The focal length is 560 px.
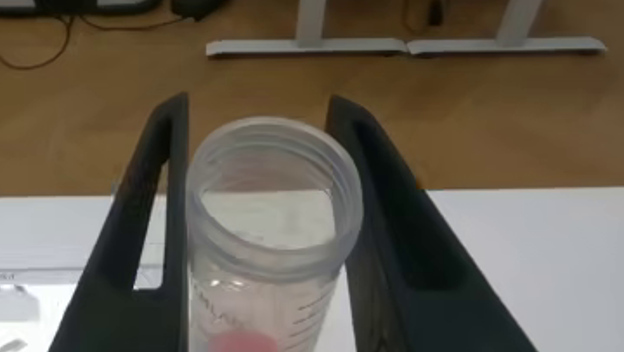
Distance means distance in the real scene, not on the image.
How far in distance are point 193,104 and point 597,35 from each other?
1295 mm

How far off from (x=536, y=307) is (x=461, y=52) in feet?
5.11

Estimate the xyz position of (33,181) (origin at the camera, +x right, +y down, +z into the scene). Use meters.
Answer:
(-0.634, 0.015, 1.199)

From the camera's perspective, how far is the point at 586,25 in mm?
1930

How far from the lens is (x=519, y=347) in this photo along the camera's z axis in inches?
3.39

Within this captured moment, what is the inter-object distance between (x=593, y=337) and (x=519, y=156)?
1235 mm

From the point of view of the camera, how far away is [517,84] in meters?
1.66

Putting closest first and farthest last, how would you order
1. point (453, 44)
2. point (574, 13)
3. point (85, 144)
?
1. point (85, 144)
2. point (453, 44)
3. point (574, 13)

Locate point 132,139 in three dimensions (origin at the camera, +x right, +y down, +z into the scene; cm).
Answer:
(-44.0, -8.8, 132.5)

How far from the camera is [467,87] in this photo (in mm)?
1626

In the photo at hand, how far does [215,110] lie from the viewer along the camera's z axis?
144.3cm

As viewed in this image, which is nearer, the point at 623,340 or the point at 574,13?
the point at 623,340

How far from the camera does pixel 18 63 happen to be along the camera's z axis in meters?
1.49

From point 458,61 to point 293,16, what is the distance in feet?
1.71

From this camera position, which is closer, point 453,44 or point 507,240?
point 507,240

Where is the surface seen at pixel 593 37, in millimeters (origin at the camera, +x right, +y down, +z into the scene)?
(859, -435, 1879)

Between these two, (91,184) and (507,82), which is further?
(507,82)

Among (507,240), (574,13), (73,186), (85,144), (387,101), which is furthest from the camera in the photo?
(574,13)

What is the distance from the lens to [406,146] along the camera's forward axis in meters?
1.43

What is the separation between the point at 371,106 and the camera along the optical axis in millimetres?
1520

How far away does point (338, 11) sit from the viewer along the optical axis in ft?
6.11

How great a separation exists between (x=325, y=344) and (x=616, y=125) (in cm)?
153.6

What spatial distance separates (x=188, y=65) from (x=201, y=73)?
5.8 centimetres
